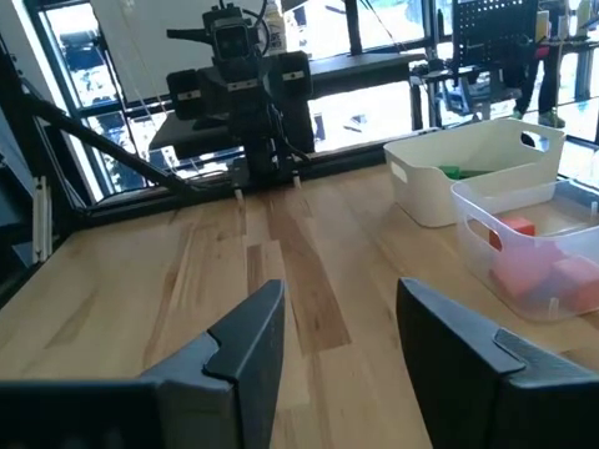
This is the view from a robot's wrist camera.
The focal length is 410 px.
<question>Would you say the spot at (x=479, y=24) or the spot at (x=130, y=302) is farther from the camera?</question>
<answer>The spot at (x=479, y=24)</answer>
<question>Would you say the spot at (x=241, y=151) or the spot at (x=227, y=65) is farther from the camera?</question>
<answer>The spot at (x=241, y=151)</answer>
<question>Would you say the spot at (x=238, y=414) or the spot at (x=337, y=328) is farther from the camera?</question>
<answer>The spot at (x=337, y=328)</answer>
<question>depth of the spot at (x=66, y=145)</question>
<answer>Around 737 millimetres</answer>
